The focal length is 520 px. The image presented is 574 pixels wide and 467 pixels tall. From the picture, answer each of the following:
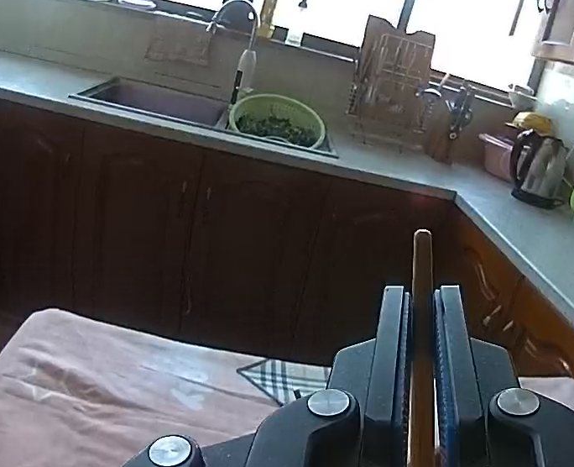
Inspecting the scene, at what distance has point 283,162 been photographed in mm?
1387

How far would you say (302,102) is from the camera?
183.2cm

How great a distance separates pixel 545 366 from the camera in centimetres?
89.7

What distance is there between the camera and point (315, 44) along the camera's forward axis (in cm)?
188.5

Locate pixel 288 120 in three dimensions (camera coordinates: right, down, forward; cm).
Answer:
(-0.1, -36.6, 167.0)

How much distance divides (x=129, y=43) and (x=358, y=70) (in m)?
0.866

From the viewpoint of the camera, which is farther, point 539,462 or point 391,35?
point 391,35

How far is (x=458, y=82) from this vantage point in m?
1.992

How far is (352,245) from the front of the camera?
1.486 m

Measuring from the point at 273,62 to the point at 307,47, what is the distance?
0.163 meters

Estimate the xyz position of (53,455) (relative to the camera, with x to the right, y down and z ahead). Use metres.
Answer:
(-0.226, 0.203, 0.410)

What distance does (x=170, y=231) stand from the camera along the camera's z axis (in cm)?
146.1

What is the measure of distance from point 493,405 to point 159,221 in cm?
142.9

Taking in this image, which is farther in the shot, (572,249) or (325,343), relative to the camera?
(325,343)

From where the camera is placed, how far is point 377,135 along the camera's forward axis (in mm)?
1771

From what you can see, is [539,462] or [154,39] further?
[154,39]

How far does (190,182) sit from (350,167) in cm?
44.6

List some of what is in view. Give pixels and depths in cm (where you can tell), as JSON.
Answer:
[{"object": "pink cloth", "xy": [96, 401], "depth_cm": 49.0}, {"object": "wooden spoon", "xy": [420, 443]}]
